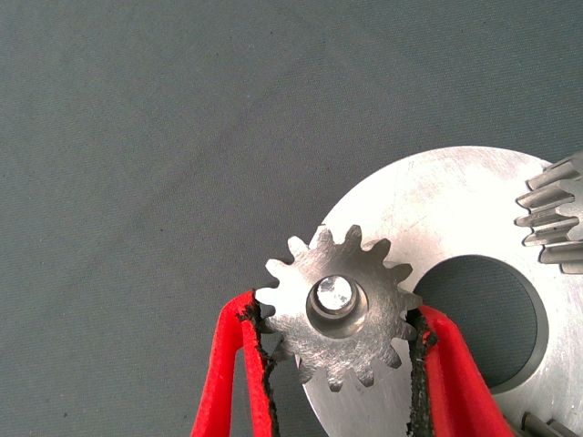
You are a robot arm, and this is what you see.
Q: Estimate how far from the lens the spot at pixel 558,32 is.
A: 150 mm
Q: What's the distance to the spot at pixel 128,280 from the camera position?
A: 150 mm
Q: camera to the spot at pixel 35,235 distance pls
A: 158 mm
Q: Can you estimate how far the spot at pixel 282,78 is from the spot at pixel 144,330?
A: 124 mm
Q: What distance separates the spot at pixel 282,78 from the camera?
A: 157 mm
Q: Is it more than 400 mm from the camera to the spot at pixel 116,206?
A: no
